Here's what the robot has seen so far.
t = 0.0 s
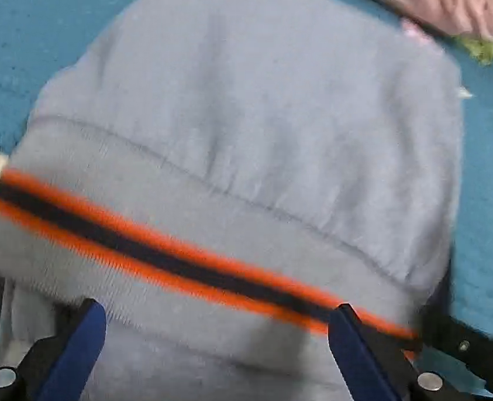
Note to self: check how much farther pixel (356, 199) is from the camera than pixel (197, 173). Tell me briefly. It's 0.023 m farther away.
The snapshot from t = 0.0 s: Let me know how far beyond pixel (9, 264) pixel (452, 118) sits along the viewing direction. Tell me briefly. My estimate is 0.107 m.
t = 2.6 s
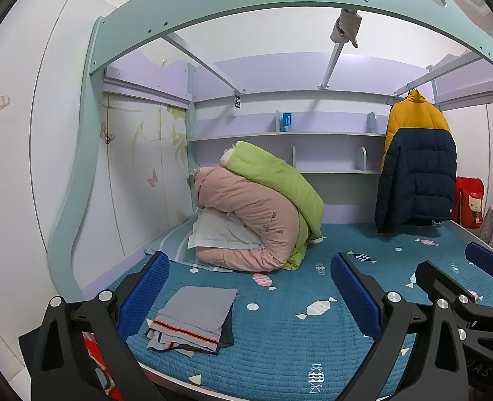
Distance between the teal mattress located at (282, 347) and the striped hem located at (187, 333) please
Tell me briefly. The distance is about 0.279 m.
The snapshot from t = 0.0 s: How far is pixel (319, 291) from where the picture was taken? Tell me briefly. The camera is 0.134 m from pixel (319, 291).
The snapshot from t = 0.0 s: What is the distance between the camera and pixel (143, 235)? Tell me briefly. 0.115 m, roughly.
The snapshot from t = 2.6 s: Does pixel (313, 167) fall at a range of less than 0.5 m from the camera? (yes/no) no
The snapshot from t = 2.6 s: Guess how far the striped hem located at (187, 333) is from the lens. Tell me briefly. 0.478 m, roughly.
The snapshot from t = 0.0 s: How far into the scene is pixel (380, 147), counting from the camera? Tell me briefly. I'd say 0.176 m.
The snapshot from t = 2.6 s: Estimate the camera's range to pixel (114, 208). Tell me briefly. 0.787 m, roughly.
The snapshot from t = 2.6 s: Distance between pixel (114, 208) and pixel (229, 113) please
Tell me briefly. Around 0.999 m.
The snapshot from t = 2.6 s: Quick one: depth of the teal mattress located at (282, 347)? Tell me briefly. 0.465 m.
